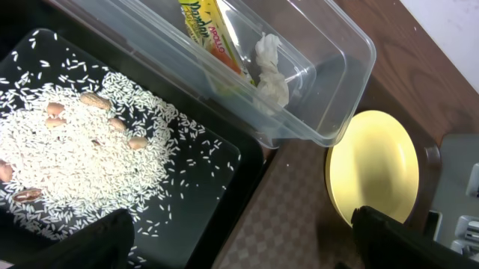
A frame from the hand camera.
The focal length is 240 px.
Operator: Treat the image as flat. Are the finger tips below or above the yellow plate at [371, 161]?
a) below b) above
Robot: a)
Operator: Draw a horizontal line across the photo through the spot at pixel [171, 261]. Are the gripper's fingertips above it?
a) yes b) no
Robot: a)
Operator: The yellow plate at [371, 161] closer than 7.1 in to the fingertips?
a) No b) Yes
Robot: a)
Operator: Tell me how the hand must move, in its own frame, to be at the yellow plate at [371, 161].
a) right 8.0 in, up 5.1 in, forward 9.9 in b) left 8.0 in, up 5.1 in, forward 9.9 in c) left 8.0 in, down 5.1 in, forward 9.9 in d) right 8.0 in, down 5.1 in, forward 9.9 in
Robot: d)
